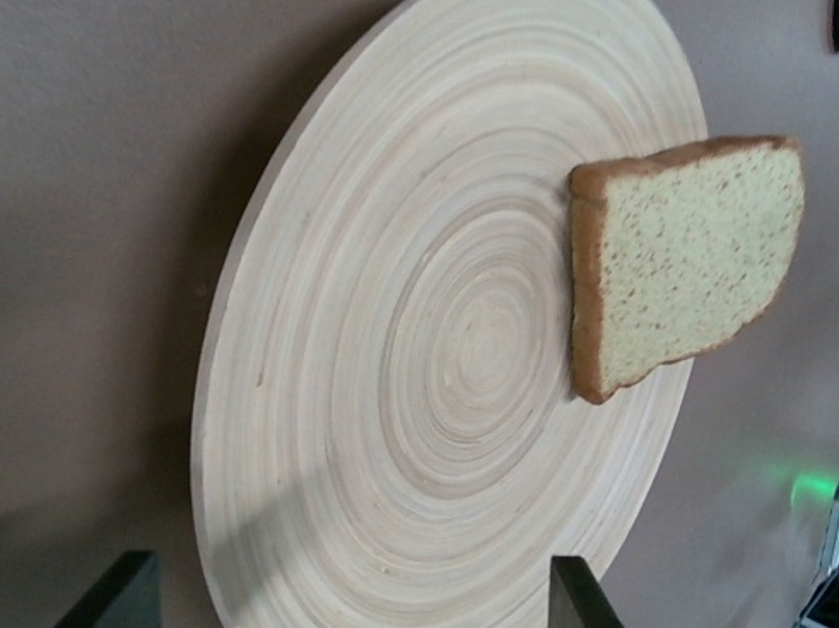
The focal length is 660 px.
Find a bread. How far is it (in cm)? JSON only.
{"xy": [687, 229], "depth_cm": 30.8}
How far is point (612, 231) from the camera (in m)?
0.287
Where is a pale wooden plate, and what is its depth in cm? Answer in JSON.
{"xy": [398, 456], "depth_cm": 25.5}
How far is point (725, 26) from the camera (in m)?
0.401
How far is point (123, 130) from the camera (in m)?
0.169
